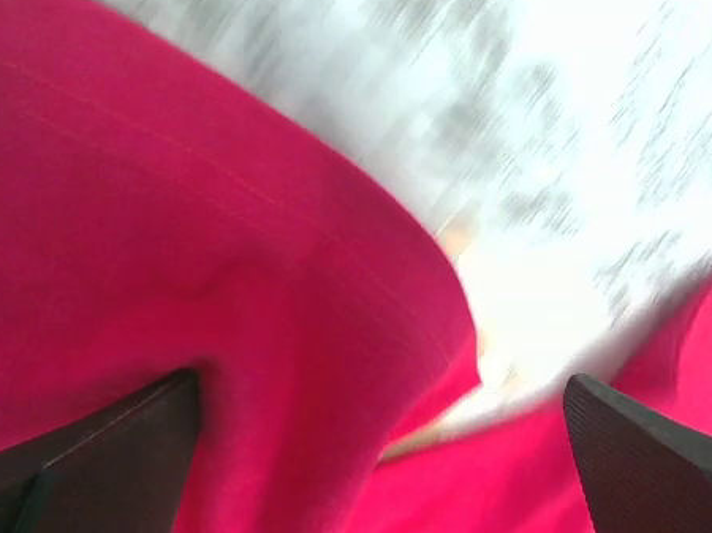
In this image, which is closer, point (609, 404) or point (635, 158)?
point (609, 404)

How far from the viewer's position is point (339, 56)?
0.423 ft

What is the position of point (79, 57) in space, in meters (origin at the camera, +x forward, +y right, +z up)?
(0.110, -0.047, 0.035)

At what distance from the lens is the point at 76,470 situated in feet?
0.300

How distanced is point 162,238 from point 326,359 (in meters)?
0.048

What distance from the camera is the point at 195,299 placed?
136 mm

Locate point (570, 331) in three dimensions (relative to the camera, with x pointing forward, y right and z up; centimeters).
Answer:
(20.0, 7.1, -2.1)

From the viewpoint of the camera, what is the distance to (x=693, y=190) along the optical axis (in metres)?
0.192

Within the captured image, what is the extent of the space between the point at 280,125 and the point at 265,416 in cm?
7.0

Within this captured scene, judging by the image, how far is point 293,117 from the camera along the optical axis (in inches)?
5.16

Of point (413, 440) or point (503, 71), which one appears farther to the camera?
point (413, 440)

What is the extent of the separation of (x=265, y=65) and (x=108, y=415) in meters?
0.072

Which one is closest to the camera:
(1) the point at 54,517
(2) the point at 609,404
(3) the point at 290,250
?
(1) the point at 54,517

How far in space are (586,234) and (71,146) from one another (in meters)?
0.137

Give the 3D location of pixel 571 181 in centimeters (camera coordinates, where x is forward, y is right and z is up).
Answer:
(17.0, 5.9, 2.3)

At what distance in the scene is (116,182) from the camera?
0.121 m

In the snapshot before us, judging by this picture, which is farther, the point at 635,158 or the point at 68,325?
the point at 635,158

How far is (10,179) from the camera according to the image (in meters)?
0.114

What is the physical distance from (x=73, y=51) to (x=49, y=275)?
0.042m

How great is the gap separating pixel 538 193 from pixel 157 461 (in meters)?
0.115

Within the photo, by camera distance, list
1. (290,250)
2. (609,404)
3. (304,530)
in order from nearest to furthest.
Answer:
(609,404), (290,250), (304,530)

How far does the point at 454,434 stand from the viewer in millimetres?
203

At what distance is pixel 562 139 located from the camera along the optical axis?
0.162m
